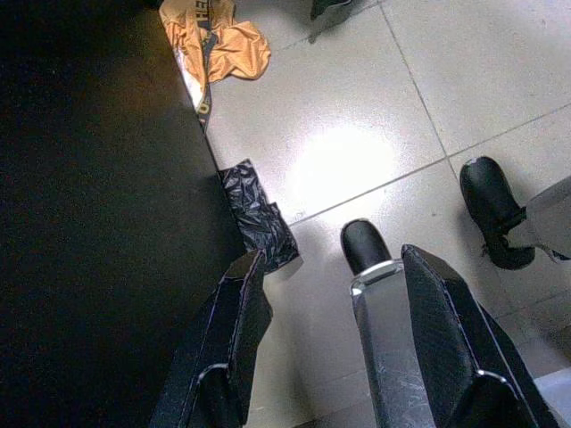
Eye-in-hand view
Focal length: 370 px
Question: Distance of the crumpled black bag near column 260, row 215 from the lens? Tell me briefly.
Answer: 662 millimetres or so.

Question: how far is the crumpled black bag near column 260, row 215 from pixel column 469, row 179 in real life
Answer in a sentence.
Answer: That's roughly 362 millimetres.

Question: What depth would a depth sensor at the camera report for pixel column 162, row 48? Tell me briefly.
Answer: Depth: 608 millimetres.

Question: Give me the depth of pixel column 533, row 298. Answer in a sentence.
Answer: Pixel column 533, row 298 sits about 615 millimetres away.

Question: Estimate depth: pixel column 321, row 323. Tell me briefly.
Answer: 658 millimetres from the camera.

Question: Where along the depth axis is pixel column 469, row 179, counting from the camera? Tell me briefly.
Answer: About 612 millimetres.

Question: What is the true 3D distance from pixel column 254, row 239 to pixel column 533, row 298? Tell me briefly.
Answer: Best guess: 484 millimetres.

